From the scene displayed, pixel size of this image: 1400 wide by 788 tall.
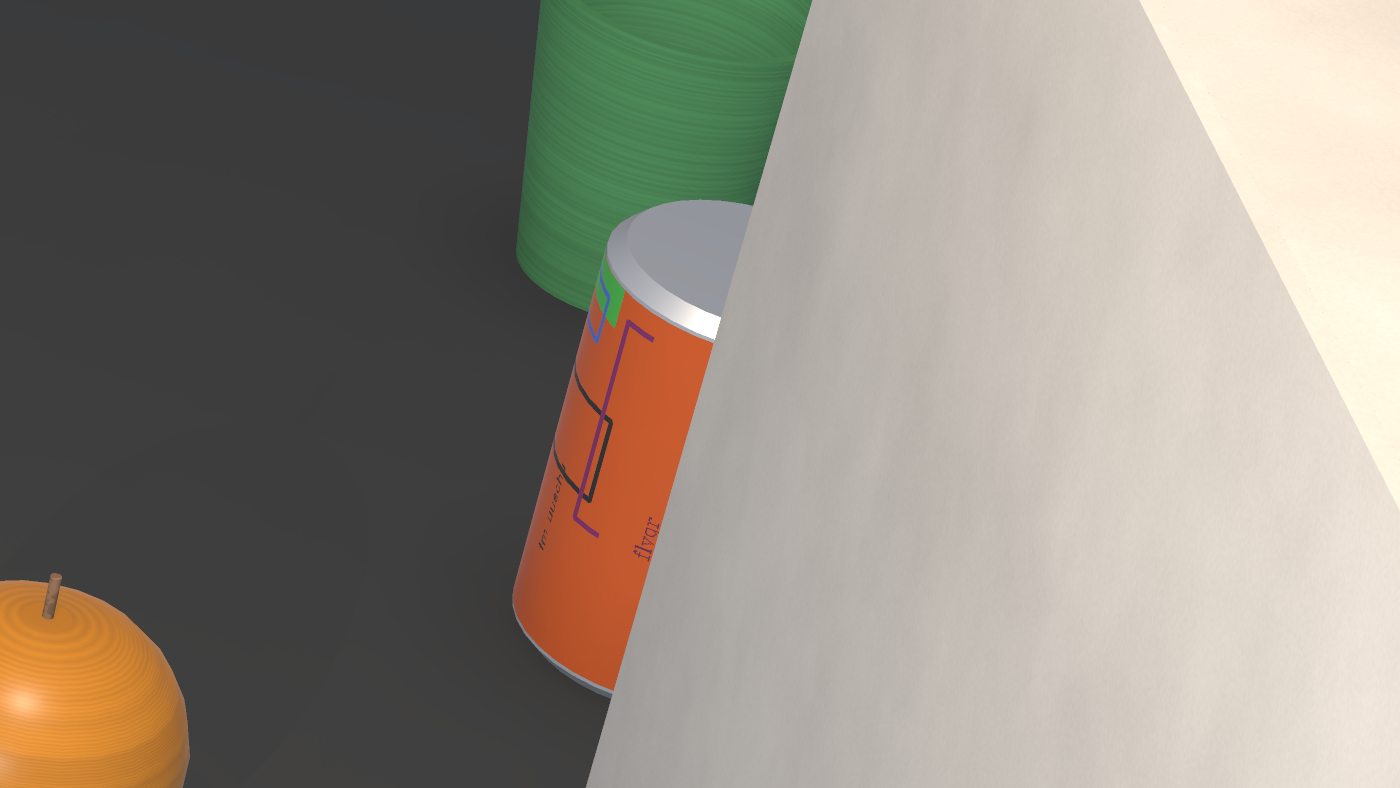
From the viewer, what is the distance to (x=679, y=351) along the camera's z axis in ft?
3.348

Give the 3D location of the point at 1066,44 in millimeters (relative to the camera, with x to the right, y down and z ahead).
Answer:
(62, -59, 725)

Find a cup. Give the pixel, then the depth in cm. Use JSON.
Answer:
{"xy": [644, 119], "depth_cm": 120.6}

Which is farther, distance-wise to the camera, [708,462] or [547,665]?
[547,665]

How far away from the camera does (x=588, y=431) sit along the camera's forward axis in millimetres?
1046

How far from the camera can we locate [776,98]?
1.212m

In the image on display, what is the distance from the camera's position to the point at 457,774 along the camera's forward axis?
102.3 centimetres

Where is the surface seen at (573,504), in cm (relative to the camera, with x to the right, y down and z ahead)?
(-3.1, 2.7, 105.4)

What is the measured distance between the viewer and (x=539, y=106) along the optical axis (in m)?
1.232

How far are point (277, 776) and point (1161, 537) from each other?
1.320 feet

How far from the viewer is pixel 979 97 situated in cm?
77.0

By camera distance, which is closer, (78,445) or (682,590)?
(682,590)

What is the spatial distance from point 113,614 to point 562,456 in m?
0.163

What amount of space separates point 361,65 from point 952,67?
1.920ft

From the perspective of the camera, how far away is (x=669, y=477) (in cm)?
103.4

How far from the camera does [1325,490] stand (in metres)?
0.584

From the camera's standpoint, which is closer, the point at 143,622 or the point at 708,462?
the point at 708,462

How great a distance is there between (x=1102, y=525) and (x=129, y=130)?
653mm
